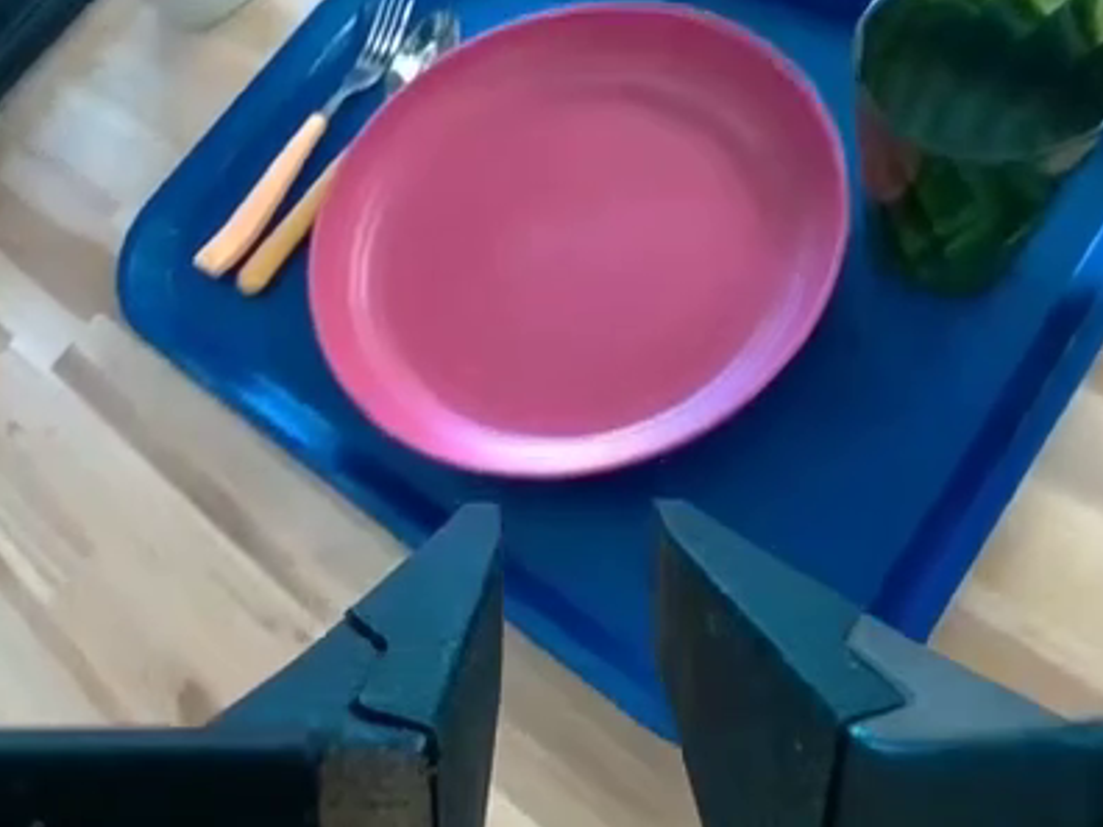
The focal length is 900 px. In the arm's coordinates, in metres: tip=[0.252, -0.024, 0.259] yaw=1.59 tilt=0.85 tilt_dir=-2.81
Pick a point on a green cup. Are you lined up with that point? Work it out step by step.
Green cup: at (998, 43)
Going straight down, the gripper lands at: (762, 720)
Error right in the picture ~ 0.122 m
Error up in the picture ~ 0.236 m
Picture right, in the arm's axes = (cos(yaw), sin(yaw)) = (cos(1.59), sin(1.59)) = (-0.019, 1.000)
Picture up, in the arm's axes = (-sin(yaw), cos(yaw)) = (-1.000, -0.019)
Move = error right * picture right + error up * picture up = 0.122 * (-0.019, 1.000) + 0.236 * (-1.000, -0.019) = (-0.238, 0.118) m
New position = tip + move = (0.252, -0.024) + (-0.238, 0.118) = (0.014, 0.094) m
Distance to move = sqrt((-0.238)**2 + 0.118**2) = 0.266 m
Lined up (within 0.02 m)? 0.266 >= 0.02, so no
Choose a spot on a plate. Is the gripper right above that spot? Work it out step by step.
Plate: at (577, 246)
Going straight down, the gripper lands at: (762, 720)
Error right in the picture ~ -0.062 m
Error up in the picture ~ 0.219 m
Picture right, in the arm's axes = (cos(yaw), sin(yaw)) = (cos(1.59), sin(1.59)) = (-0.019, 1.000)
Picture up, in the arm's axes = (-sin(yaw), cos(yaw)) = (-1.000, -0.019)
Move = error right * picture right + error up * picture up = -0.062 * (-0.019, 1.000) + 0.219 * (-1.000, -0.019) = (-0.218, -0.066) m
New position = tip + move = (0.252, -0.024) + (-0.218, -0.066) = (0.034, -0.090) m
Distance to move = sqrt((-0.218)**2 + (-0.066)**2) = 0.228 m
Lined up (within 0.02 m)? 0.228 >= 0.02, so no
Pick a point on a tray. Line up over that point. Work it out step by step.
Tray: at (862, 469)
Going straight down, the gripper lands at: (762, 720)
Error right in the picture ~ 0.051 m
Error up in the picture ~ 0.096 m
Picture right, in the arm's axes = (cos(yaw), sin(yaw)) = (cos(1.59), sin(1.59)) = (-0.019, 1.000)
Picture up, in the arm's axes = (-sin(yaw), cos(yaw)) = (-1.000, -0.019)
Move = error right * picture right + error up * picture up = 0.051 * (-0.019, 1.000) + 0.096 * (-1.000, -0.019) = (-0.097, 0.049) m
New position = tip + move = (0.252, -0.024) + (-0.097, 0.049) = (0.155, 0.025) m
Distance to move = sqrt((-0.097)**2 + 0.049**2) = 0.109 m
Lined up before the move (within 0.02 m)? 0.109 >= 0.02, so no
